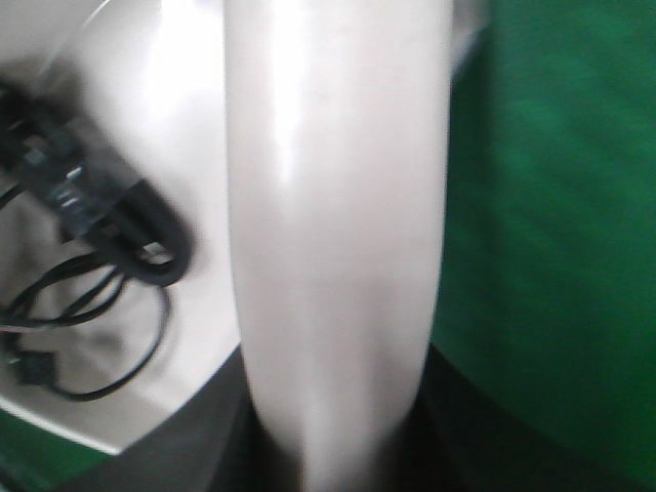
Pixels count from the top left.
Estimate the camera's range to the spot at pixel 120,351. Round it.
25cm
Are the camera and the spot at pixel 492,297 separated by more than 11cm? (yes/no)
Yes
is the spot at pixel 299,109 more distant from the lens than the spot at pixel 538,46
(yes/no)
No
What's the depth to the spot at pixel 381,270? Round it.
8cm
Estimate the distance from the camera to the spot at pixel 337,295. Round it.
8cm
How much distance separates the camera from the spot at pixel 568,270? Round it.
24cm
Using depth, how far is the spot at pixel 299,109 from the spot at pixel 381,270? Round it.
3cm
